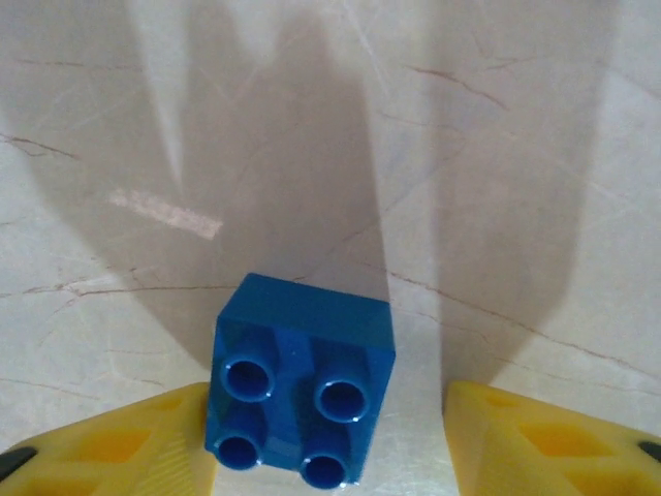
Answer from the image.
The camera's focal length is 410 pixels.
The distance from the fingertips to the small blue brick is three centimetres.
